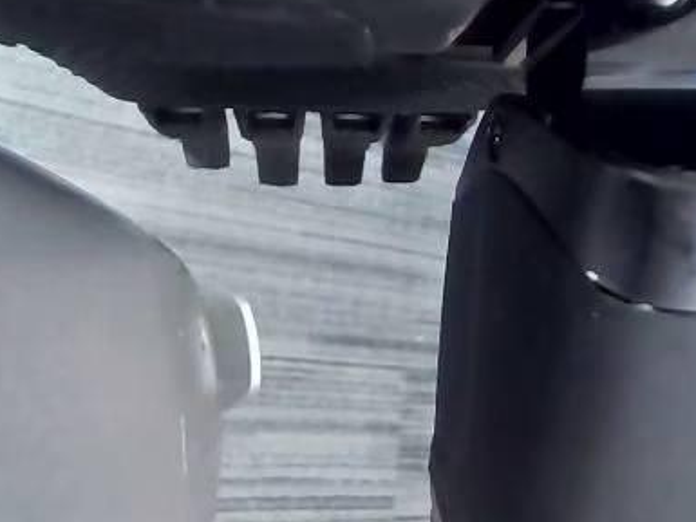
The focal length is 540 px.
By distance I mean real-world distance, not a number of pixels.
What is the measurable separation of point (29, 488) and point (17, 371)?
0.017 m

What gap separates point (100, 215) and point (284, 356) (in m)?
0.402

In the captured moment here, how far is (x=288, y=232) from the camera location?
20.18 inches

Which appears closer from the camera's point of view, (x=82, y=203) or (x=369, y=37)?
(x=369, y=37)

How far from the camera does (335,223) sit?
0.531 m

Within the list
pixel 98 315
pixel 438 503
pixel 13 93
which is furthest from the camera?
pixel 13 93

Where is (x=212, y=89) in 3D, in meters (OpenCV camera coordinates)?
(-0.023, -0.029, 0.091)

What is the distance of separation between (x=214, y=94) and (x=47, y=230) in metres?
0.035

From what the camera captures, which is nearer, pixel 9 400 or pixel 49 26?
pixel 49 26

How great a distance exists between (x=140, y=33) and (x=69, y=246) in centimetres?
4.7

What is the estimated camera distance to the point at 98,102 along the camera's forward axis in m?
0.466

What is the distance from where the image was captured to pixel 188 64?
72 mm

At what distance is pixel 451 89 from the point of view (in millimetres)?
93

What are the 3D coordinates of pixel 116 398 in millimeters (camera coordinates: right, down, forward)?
(-41, 25, 97)

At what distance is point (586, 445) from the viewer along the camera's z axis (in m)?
0.044

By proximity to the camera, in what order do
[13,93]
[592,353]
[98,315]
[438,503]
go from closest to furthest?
[592,353]
[438,503]
[98,315]
[13,93]

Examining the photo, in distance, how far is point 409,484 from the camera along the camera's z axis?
52.4cm

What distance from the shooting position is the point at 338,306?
52.2 centimetres

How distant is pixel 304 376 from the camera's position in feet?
1.641

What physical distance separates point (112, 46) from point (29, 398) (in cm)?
5.2

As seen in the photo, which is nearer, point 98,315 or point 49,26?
point 49,26

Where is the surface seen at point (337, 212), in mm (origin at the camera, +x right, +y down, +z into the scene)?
(-11, -48, 533)

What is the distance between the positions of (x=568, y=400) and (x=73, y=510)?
0.255 ft
